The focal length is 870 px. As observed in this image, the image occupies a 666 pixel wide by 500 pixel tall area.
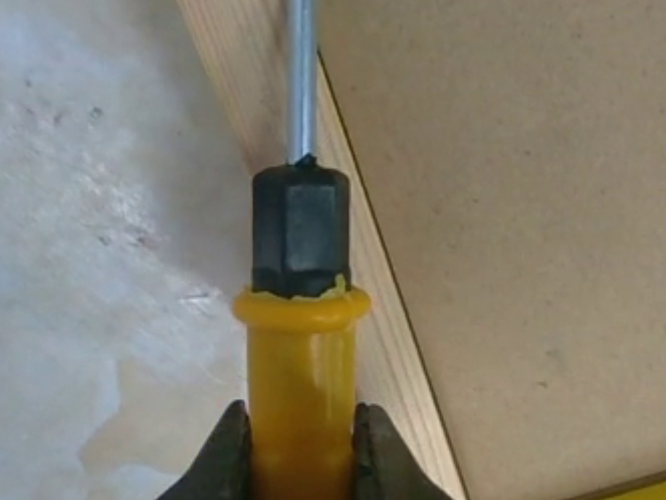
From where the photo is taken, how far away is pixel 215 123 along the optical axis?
0.475 feet

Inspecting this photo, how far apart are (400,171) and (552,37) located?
3.2 centimetres

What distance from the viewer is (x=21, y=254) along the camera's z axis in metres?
0.153

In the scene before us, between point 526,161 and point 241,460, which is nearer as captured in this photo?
point 241,460

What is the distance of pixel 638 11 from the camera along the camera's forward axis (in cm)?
13.7

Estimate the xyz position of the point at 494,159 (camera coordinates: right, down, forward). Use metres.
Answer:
(0.027, -0.015, 0.147)

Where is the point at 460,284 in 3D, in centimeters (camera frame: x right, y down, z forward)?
(2.3, 0.6, 15.9)

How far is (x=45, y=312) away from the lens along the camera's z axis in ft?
0.523

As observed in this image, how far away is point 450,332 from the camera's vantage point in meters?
0.165

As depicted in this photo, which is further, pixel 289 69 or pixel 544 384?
pixel 544 384

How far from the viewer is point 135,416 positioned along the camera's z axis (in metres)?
0.173

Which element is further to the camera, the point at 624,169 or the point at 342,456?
the point at 624,169

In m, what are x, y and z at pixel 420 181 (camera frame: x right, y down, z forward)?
(0.015, -0.011, 0.148)

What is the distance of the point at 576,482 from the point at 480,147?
0.082m

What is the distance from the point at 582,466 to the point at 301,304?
9.8cm

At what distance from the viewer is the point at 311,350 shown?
113mm

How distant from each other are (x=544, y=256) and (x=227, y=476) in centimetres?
7.5

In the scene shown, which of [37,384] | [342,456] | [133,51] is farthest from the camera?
[37,384]

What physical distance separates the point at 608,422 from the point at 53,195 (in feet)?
0.385

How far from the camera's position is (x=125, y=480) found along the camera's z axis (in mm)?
181

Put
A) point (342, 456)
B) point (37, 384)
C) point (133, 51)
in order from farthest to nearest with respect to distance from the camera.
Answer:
point (37, 384)
point (133, 51)
point (342, 456)

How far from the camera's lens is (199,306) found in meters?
0.162
